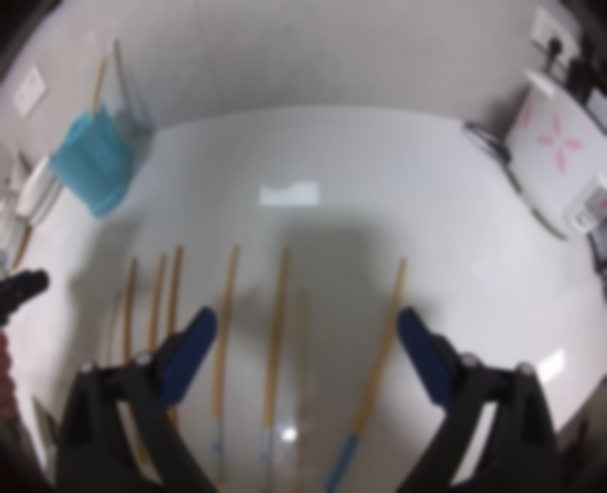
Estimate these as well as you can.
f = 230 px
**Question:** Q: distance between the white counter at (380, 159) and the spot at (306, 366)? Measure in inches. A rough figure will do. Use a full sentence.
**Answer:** The actual distance between the white counter at (380, 159) and the spot at (306, 366) is close to 10 inches.

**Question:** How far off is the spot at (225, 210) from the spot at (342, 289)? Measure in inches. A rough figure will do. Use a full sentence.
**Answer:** The actual distance between the spot at (342, 289) and the spot at (225, 210) is close to 6 inches.

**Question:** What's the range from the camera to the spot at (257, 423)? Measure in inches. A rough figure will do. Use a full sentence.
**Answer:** Measured from the camera, the spot at (257, 423) is 6 inches away.

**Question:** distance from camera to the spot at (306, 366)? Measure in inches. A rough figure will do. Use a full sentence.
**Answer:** The distance from the camera to the spot at (306, 366) is 7 inches.

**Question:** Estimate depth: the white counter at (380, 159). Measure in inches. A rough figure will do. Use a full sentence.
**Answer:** The distance from the camera to the white counter at (380, 159) is 11 inches.

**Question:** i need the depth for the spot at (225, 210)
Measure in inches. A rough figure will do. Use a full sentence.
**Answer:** The spot at (225, 210) is at a depth of 10 inches.

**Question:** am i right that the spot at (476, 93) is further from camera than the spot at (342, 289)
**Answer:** yep

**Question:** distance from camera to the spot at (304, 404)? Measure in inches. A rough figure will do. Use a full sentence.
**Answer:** Looking through the camera, the spot at (304, 404) is about 6 inches away.

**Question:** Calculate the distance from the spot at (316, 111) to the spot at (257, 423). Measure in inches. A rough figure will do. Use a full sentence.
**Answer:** A straight line from the spot at (316, 111) to the spot at (257, 423) would be 16 inches long.

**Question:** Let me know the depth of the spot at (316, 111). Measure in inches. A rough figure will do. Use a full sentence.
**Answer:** Seen from the camera, the spot at (316, 111) lies at a depth of 13 inches.

